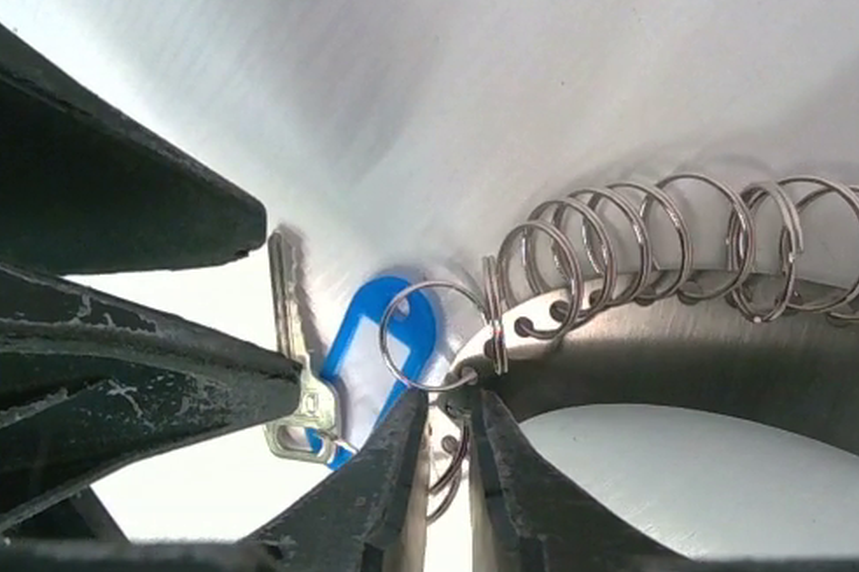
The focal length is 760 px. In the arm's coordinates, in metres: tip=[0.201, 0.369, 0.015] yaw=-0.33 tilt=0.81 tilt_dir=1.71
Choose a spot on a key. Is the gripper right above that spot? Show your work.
Key: pixel (322, 396)
Where the gripper would land: (459, 395)
Error right in the image: about -0.034 m
Error up in the image: about -0.004 m
Image right, in the arm's axes = (cos(yaw), sin(yaw)) = (cos(-0.33), sin(-0.33)) = (0.946, -0.324)
Image up, in the arm's axes = (-sin(yaw), cos(yaw)) = (0.324, 0.946)
Move = error right * image right + error up * image up = -0.034 * (0.946, -0.324) + (-0.004) * (0.324, 0.946) = (-0.033, 0.007) m
New position = tip + move = (0.201, 0.369) + (-0.033, 0.007) = (0.168, 0.376) m
Length of the move = sqrt((-0.033)^2 + 0.007^2) = 0.034 m
Lined up (within 0.02 m)? 0.034 >= 0.02, so no
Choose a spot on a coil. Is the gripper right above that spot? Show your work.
Coil: pixel (600, 228)
Where the gripper would land: (459, 395)
Error right in the image: about 0.028 m
Error up in the image: about 0.035 m
Image right, in the arm's axes = (cos(yaw), sin(yaw)) = (cos(-0.33), sin(-0.33)) = (0.946, -0.324)
Image up, in the arm's axes = (-sin(yaw), cos(yaw)) = (0.324, 0.946)
Move = error right * image right + error up * image up = 0.028 * (0.946, -0.324) + 0.035 * (0.324, 0.946) = (0.038, 0.024) m
New position = tip + move = (0.201, 0.369) + (0.038, 0.024) = (0.239, 0.393) m
Length of the move = sqrt(0.038^2 + 0.024^2) = 0.045 m
Lined up (within 0.02 m)? 0.045 >= 0.02, so no
